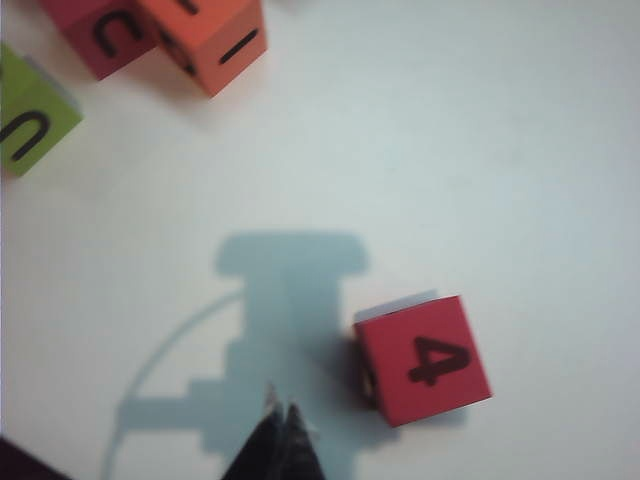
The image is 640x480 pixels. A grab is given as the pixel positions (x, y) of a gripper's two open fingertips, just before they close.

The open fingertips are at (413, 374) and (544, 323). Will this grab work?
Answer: No

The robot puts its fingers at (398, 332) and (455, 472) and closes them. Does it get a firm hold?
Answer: No

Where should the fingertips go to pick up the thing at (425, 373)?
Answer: [[346, 375], [475, 336]]

